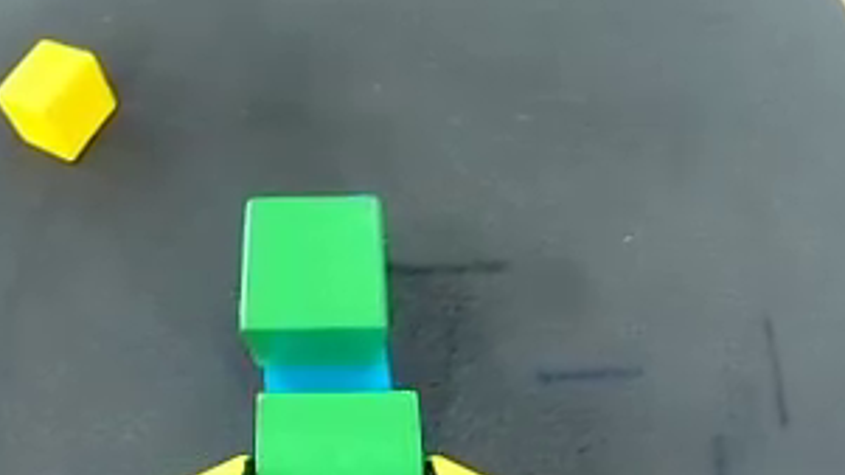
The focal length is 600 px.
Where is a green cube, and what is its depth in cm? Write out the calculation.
Location: (338, 453)
Edges: (256, 469), (422, 469)
Size in the image = 422 − 256 = 166 px
Actual size ≈ 2.8 cm
Distance from the camera = focal length × actual size / size in the image = 600 × 2.8 / 166 = 10.1 cm
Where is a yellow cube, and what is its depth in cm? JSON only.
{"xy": [57, 99], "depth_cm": 18.4}
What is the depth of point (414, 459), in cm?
9.7
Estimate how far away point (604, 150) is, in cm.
20.8
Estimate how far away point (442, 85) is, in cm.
22.1
